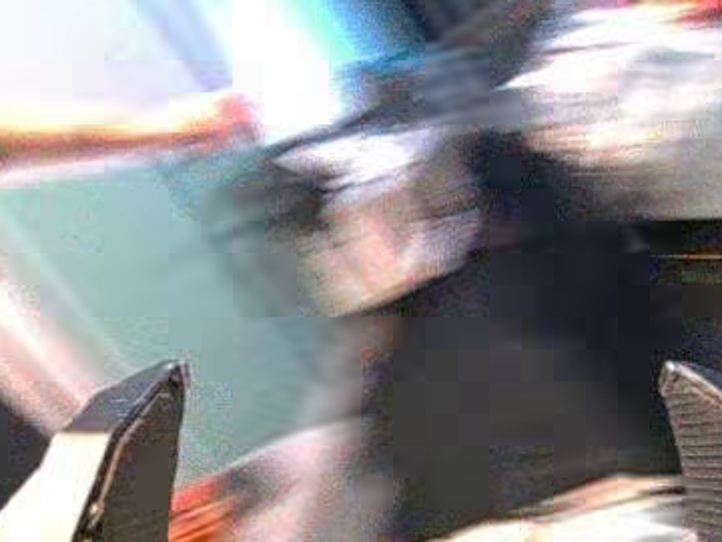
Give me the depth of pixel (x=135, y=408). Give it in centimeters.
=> 9.4 centimeters
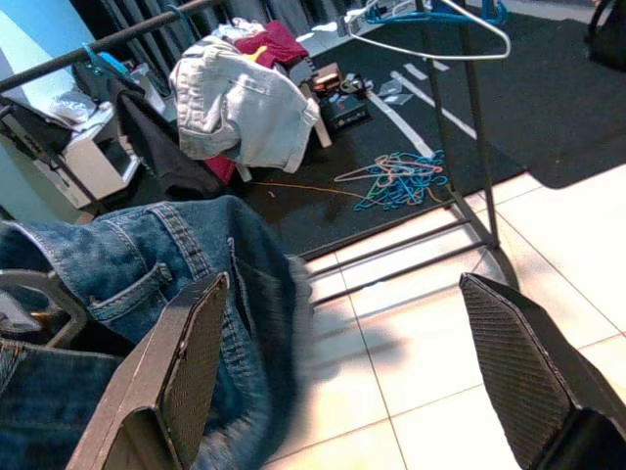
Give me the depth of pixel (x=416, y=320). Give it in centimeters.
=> 103.0 centimeters
